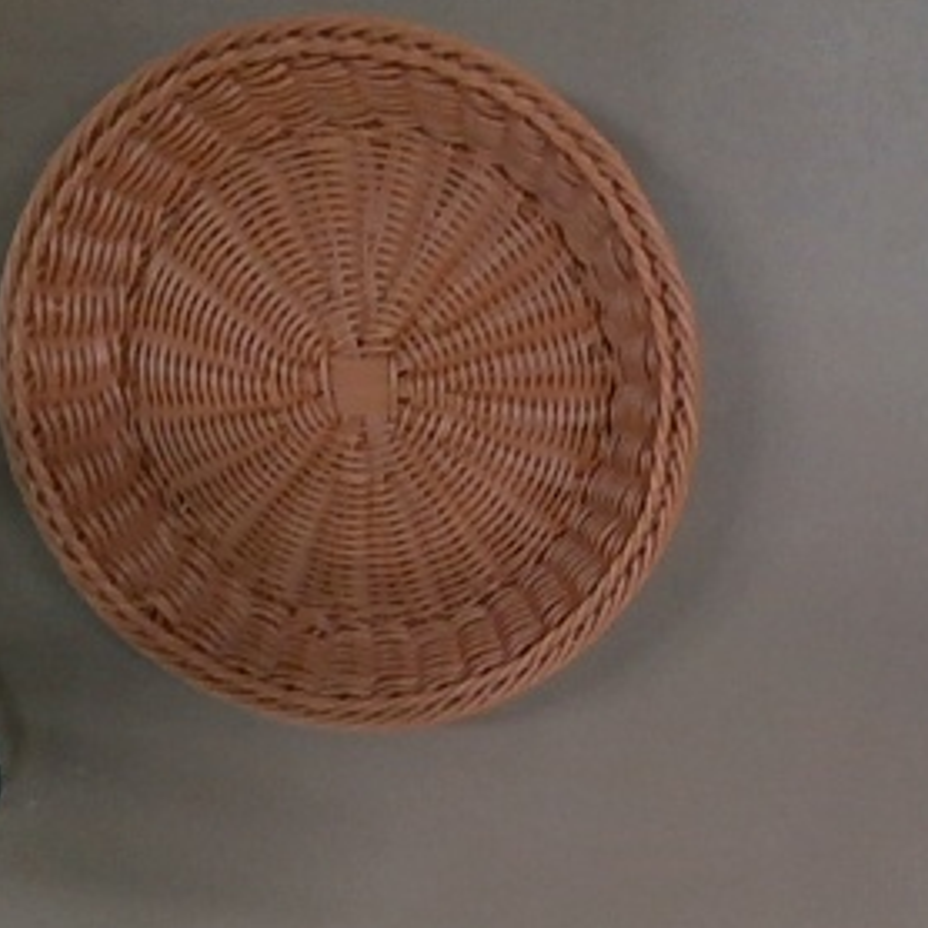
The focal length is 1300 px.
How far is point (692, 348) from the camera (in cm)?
52.7
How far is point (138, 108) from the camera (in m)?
0.510
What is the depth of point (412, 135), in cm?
54.1
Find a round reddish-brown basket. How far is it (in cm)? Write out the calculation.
Location: (348, 358)
Edge pixels: (347, 18), (347, 722)
Apparent size = 722 - 18 = 704 px
True size ~ 28.8 cm
Distance = focal length * true size / apparent size = 1300 * 28.8 / 704 = 53.2 cm
